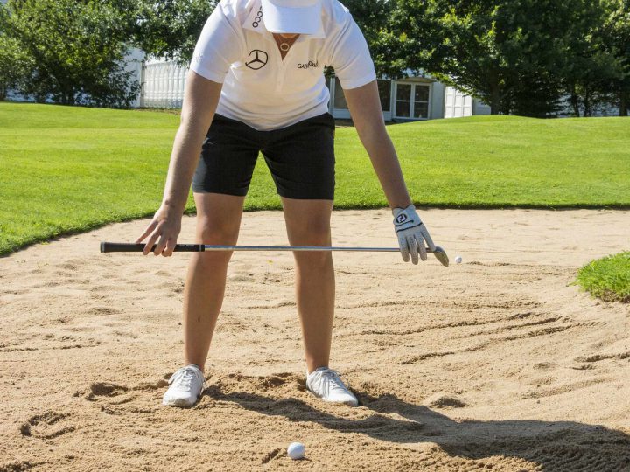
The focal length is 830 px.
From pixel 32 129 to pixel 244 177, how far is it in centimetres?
1780

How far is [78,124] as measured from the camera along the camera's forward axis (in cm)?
2366

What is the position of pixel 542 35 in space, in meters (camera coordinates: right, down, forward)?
(8.76, -7.72, 31.73)

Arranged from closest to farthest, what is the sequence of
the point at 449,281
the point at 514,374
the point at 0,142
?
the point at 514,374, the point at 449,281, the point at 0,142

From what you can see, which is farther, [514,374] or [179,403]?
[514,374]

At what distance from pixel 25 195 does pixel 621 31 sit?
30.4m

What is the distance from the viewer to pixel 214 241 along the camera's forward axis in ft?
12.3

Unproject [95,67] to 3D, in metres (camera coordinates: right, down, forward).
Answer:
(-9.01, -6.93, 33.94)

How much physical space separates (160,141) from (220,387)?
13.1m

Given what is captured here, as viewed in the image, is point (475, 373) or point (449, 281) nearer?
point (475, 373)

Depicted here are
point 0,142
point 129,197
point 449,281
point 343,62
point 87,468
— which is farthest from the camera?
point 0,142

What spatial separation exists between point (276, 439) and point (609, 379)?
6.03ft

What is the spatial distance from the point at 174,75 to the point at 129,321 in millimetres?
36216

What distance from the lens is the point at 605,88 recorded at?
115ft

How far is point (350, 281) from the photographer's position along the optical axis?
6.54 metres

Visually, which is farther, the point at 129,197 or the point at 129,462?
the point at 129,197

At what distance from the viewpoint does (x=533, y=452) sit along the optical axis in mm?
3158

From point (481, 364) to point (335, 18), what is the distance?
2110 millimetres

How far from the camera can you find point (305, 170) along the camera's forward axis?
3.76 metres

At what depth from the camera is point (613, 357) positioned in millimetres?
4543

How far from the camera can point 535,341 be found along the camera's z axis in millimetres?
4969

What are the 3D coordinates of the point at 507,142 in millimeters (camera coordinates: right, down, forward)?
(3981, -1950, 17109)

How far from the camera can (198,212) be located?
3.81 metres
